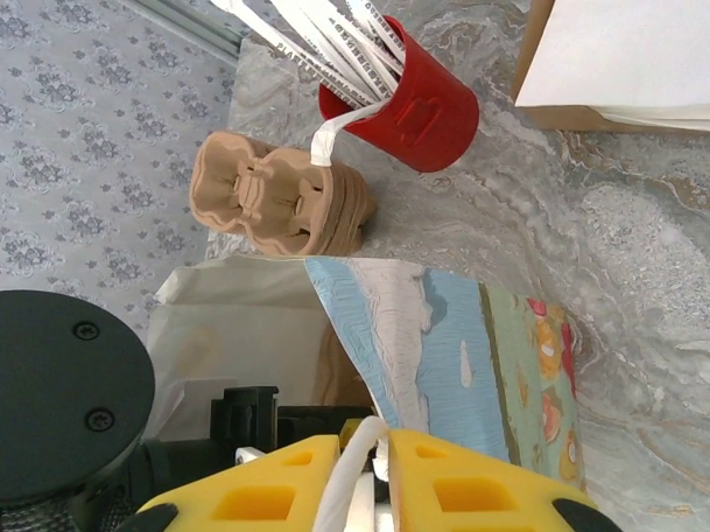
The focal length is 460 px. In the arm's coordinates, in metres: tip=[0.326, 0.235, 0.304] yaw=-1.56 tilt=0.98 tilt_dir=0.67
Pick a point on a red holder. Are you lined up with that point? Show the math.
Red holder: pixel (424, 127)
Spot straight below the gripper: (660, 414)
Error right in the picture ≈ -0.113 m
Error up in the picture ≈ 0.229 m
Picture right, in the arm's axes = (cos(yaw), sin(yaw)) = (cos(-1.56), sin(-1.56)) = (0.011, -1.000)
Picture up, in the arm's axes = (-sin(yaw), cos(yaw)) = (1.000, 0.011)
Move = error right * picture right + error up * picture up = -0.113 * (0.011, -1.000) + 0.229 * (1.000, 0.011) = (0.228, 0.116) m
Target = tip + move = (0.326, 0.235) + (0.228, 0.116) = (0.554, 0.351) m
Length of the move = sqrt(0.228^2 + 0.116^2) = 0.256 m
Lined up (within 0.02 m)? 0.256 >= 0.02, so no
